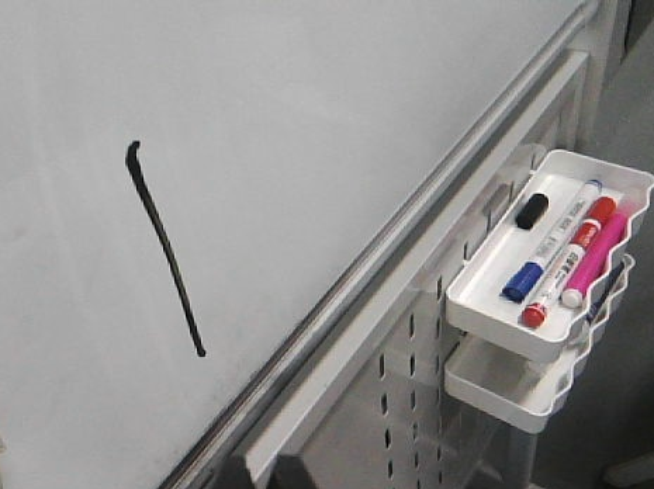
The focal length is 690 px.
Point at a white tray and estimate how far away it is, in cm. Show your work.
Position in the image: (478, 309)
Edges: (501, 220), (604, 280)
Apparent size = sqrt((604 - 501)^2 + (280 - 220)^2) = 119 px
Actual size: about 9.0 cm
Distance from the camera = focal length * actual size / apparent size = 690 * 9.0 / 119 = 52.2 cm
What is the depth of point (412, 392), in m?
0.524
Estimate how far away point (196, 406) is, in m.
0.279
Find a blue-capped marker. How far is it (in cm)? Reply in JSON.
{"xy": [522, 281], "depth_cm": 51.0}
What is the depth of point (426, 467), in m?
0.618
